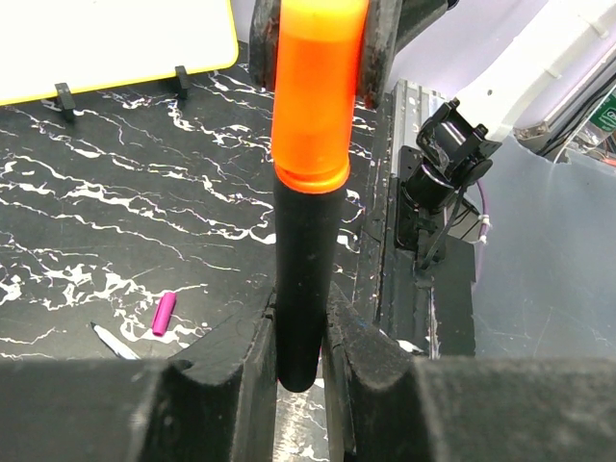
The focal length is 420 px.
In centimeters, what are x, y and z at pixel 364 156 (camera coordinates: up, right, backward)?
(11.0, 8.3, -62.0)

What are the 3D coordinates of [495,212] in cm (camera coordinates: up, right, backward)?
(2.8, 28.4, -63.2)

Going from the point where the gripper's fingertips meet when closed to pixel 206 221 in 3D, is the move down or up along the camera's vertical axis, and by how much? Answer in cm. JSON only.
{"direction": "up", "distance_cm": 2.9}

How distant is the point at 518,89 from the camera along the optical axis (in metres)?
0.432

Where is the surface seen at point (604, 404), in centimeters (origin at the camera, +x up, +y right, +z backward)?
(-1.3, 2.3, -3.2)

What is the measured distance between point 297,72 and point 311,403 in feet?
1.200

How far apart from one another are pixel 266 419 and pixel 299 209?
0.043 m

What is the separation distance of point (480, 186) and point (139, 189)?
0.493 m

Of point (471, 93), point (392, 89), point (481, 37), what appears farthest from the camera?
point (392, 89)

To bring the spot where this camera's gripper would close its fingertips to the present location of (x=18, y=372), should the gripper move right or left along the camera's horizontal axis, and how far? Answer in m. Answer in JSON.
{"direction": "left", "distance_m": 0.020}

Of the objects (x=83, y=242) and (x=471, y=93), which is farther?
(x=471, y=93)

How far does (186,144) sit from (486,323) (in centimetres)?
43.2

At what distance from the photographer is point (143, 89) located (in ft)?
1.853

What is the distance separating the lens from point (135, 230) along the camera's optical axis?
0.436m

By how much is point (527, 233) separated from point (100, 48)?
63.7 centimetres

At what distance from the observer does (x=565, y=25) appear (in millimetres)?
394

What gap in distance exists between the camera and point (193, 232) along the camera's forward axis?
1.495 ft

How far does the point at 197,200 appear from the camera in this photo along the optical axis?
482mm

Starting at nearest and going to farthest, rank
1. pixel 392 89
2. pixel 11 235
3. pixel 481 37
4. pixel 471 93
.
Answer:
pixel 11 235, pixel 471 93, pixel 481 37, pixel 392 89

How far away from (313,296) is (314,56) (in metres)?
0.057

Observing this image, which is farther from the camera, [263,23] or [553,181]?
[553,181]

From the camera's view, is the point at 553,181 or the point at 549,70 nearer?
the point at 549,70

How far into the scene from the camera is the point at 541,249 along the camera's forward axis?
614 millimetres

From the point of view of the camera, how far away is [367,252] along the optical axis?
51.4cm

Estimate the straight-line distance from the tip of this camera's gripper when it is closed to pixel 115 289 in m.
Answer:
0.305

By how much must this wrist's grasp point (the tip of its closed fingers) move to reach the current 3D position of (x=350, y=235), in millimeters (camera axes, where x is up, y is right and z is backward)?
(14, 56, -371)

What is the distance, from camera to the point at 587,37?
0.393m
